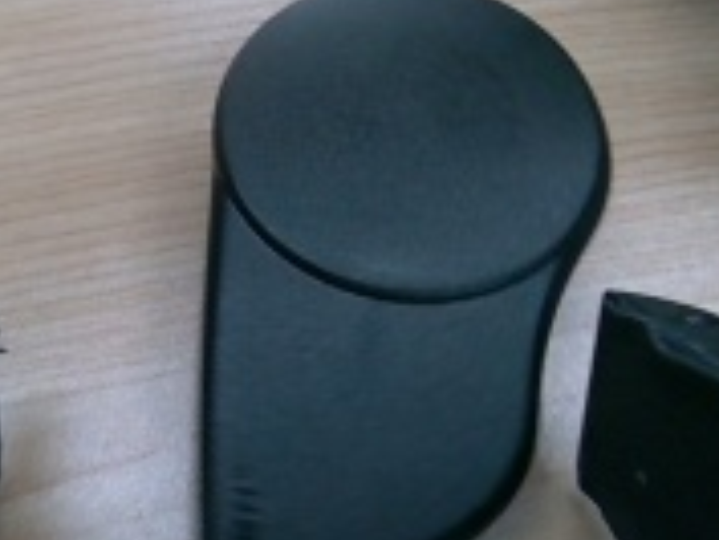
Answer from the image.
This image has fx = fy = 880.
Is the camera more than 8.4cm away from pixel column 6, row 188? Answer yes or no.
Yes.

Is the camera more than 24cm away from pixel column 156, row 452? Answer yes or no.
No.

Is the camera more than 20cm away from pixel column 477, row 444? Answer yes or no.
No.

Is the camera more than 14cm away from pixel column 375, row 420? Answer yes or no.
No.

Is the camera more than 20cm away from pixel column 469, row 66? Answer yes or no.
No.

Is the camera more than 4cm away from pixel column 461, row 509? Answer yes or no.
Yes.

